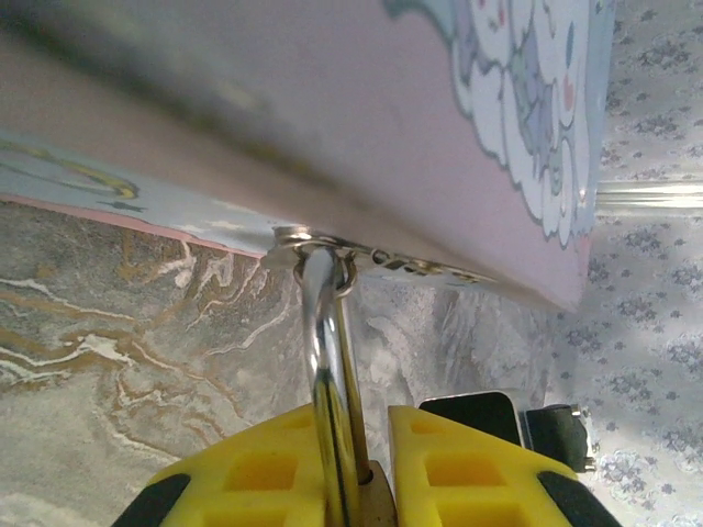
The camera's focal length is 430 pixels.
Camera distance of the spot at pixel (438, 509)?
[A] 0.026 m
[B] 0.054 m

B

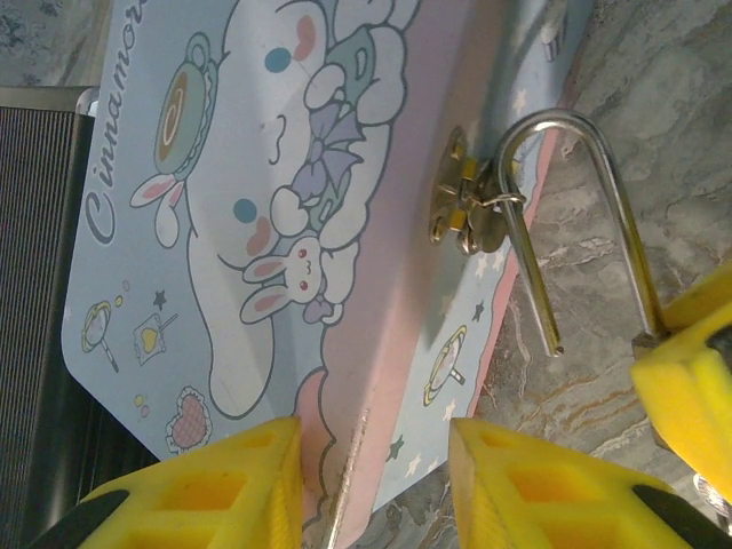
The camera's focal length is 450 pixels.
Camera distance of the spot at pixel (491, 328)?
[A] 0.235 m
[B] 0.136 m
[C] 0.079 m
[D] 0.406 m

B

